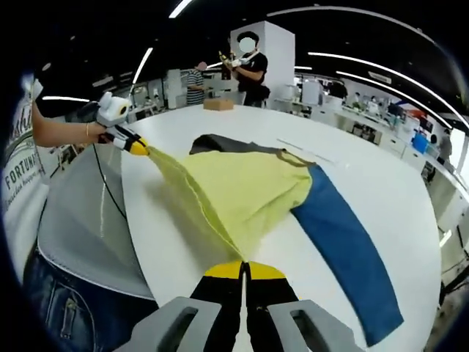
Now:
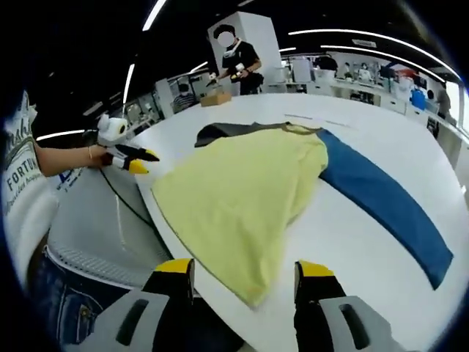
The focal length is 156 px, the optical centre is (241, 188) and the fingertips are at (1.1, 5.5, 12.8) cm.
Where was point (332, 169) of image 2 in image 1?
[307, 206]
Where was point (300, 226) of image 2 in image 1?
[256, 258]
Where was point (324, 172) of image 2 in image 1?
[297, 207]
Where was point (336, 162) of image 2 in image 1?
[315, 200]
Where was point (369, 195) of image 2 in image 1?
[332, 241]
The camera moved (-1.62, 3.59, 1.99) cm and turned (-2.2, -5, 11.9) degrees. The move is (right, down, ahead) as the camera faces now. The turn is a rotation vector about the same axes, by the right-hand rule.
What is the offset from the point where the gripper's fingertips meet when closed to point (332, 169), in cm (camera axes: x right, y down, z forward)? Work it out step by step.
In image 1: (307, 206)
Lens distortion: too large to triangulate
Estimated depth ≈ 25.6 cm
Right of the camera ≈ 17.1 cm
Down from the camera ≈ -3.7 cm
Offset = (right, down, depth) - fingertips = (17.1, -3.7, 25.6) - (1.1, 5.5, 12.8) = (16.0, -9.2, 12.8) cm
Would the fingertips close on that exact spot? no
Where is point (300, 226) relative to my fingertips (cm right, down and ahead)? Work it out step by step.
In image 1: (256, 258)
Lens distortion: too large to triangulate
Estimated depth ≈ 19.2 cm
Right of the camera ≈ 7.7 cm
Down from the camera ≈ 4.9 cm
Offset = (right, down, depth) - fingertips = (7.7, 4.9, 19.2) - (1.1, 5.5, 12.8) = (6.6, -0.6, 6.4) cm
Would the fingertips close on that exact spot? no
